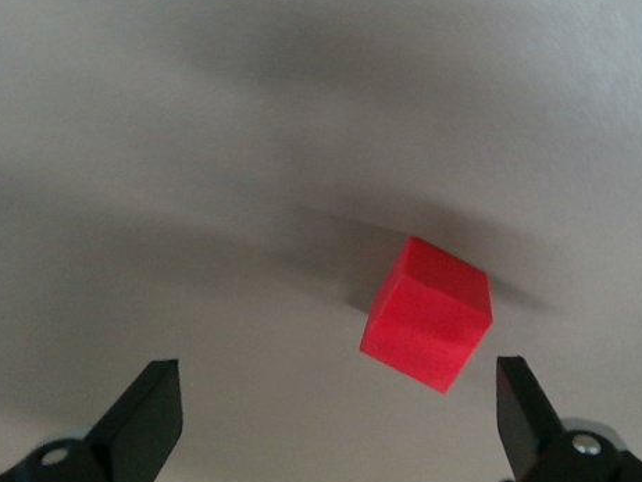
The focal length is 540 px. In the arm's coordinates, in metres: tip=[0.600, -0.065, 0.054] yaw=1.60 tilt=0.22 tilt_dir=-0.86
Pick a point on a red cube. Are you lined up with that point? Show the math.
Red cube: at (431, 311)
Going straight down, the gripper lands at: (369, 285)
Error right in the image ≈ 0.026 m
Error up in the image ≈ 0.006 m (measured parallel to the ground, though from here the point appears below the landing spot)
Image right, in the arm's axes = (cos(yaw), sin(yaw)) = (cos(1.60), sin(1.60)) = (-0.029, 1.000)
Image up, in the arm's axes = (-sin(yaw), cos(yaw)) = (-1.000, -0.029)
Move = error right * image right + error up * image up = 0.026 * (-0.029, 1.000) + 0.006 * (-1.000, -0.029) = (-0.007, 0.026) m
New position = tip + move = (0.600, -0.065) + (-0.007, 0.026) = (0.593, -0.039) m
Length of the move = sqrt((-0.007)^2 + 0.026^2) = 0.027 m
Lined up (within 0.02 m)? 0.027 >= 0.02, so no
